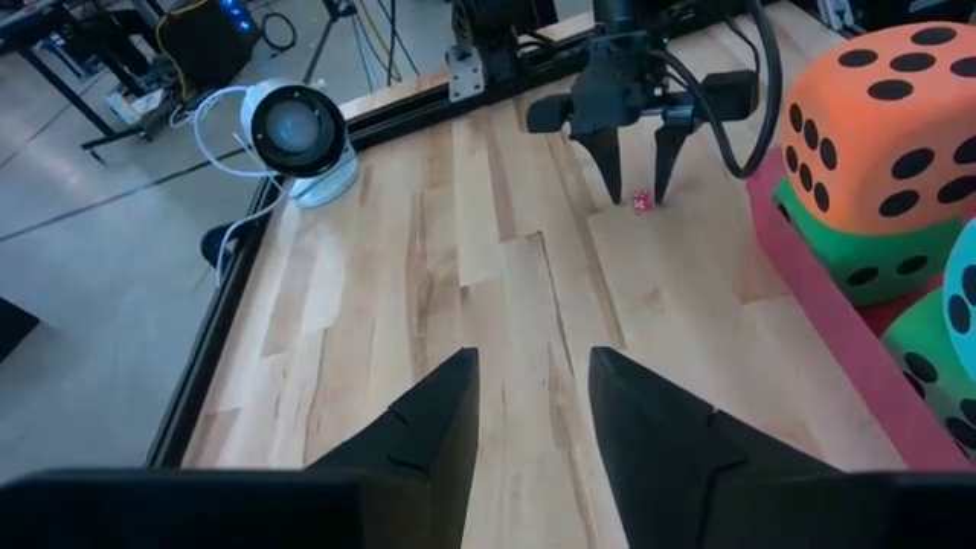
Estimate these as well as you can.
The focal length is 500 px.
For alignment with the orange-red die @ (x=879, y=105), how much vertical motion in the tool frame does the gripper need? up by 5.4 cm
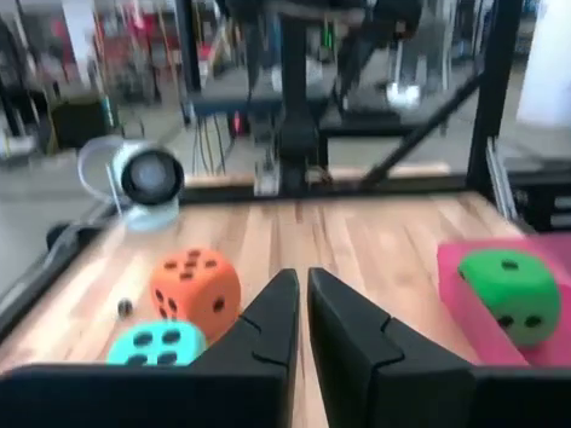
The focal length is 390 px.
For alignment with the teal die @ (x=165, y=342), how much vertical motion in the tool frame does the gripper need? down by 16.8 cm
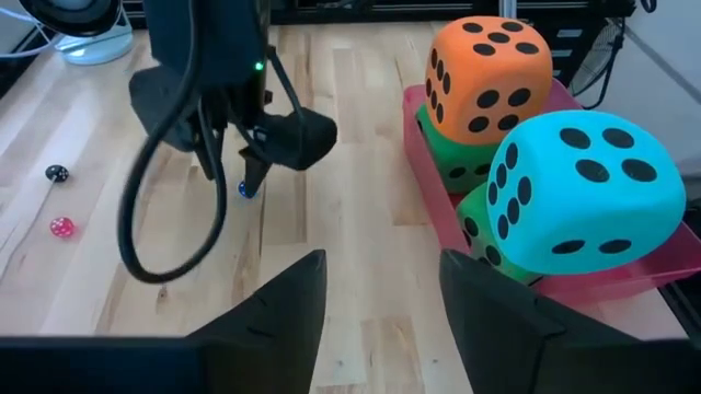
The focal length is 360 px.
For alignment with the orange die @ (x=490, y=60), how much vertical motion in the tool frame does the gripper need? up by 6.3 cm
